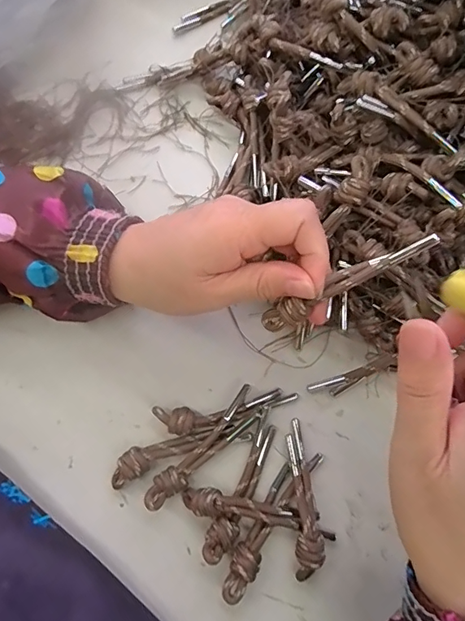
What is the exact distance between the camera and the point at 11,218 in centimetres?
23.6

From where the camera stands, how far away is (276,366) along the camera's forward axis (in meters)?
0.297

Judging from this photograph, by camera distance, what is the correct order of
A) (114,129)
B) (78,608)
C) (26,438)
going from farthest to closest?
(114,129) → (26,438) → (78,608)

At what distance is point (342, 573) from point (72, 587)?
0.146 meters

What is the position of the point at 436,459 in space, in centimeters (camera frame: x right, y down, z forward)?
(7.6, 5.5, 16.9)

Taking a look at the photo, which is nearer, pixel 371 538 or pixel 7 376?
pixel 371 538

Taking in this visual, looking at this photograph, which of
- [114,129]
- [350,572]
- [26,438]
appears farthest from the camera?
[114,129]

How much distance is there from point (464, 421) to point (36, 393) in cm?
25.1

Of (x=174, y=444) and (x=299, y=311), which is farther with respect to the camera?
(x=174, y=444)

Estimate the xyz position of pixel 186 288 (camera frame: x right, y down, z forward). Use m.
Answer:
(-0.023, -0.011, 0.225)

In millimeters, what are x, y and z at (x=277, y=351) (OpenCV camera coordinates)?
(29, 27, 298)

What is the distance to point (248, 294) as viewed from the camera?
0.229 m

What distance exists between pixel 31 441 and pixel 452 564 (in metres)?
0.239

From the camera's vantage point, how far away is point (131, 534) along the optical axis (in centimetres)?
27.0

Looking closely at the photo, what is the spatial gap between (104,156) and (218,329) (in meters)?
0.159

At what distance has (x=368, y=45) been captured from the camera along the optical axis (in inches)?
10.85

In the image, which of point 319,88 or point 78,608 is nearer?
point 78,608

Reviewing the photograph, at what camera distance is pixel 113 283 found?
9.56 inches

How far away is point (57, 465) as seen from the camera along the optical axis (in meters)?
0.284

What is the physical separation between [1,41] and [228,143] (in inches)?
6.65

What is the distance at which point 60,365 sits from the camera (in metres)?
0.305

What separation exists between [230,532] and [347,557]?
0.070 m

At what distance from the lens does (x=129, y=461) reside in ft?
0.886
